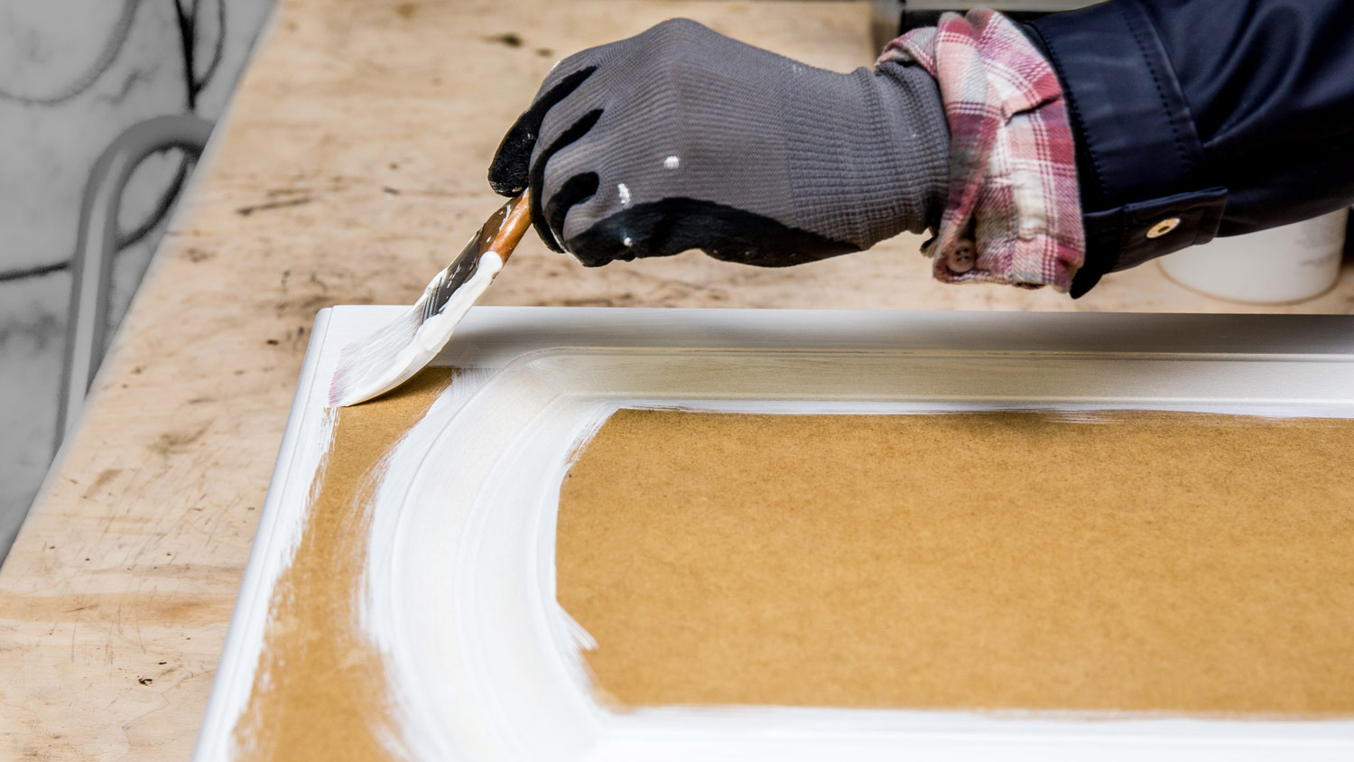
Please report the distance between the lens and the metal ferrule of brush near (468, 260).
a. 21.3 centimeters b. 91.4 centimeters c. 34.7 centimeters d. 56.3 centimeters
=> d. 56.3 centimeters
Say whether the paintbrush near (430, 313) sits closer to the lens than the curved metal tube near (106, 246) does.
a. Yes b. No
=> a. Yes
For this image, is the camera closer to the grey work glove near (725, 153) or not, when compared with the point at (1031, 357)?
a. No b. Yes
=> b. Yes
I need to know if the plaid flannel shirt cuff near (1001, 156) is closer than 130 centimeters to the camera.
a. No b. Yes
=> b. Yes
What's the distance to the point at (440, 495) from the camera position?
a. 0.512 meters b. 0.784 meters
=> a. 0.512 meters
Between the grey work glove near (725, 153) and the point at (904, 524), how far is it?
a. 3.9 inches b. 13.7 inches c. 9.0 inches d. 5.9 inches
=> d. 5.9 inches
